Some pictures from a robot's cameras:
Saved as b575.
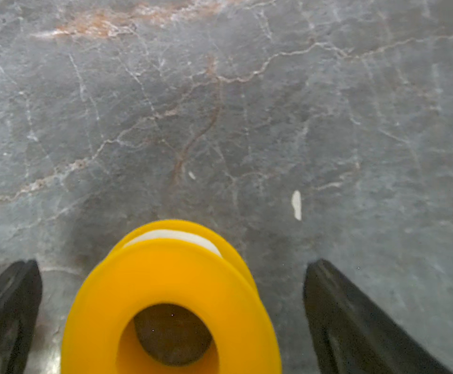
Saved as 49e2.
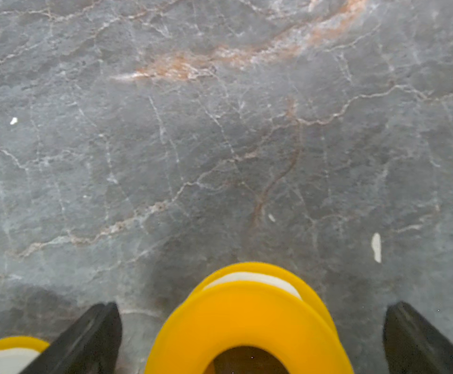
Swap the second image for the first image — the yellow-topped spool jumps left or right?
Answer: Left
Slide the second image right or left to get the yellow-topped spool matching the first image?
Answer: Left
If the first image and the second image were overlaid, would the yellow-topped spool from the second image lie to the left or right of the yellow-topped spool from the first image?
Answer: Right
